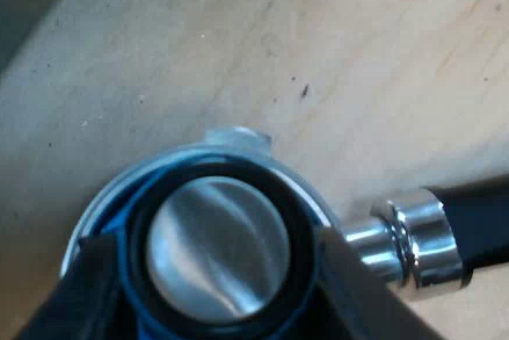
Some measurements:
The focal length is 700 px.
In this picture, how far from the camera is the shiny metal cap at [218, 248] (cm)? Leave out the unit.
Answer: 8.9
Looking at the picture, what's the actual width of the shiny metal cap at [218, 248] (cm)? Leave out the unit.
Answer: 1.8
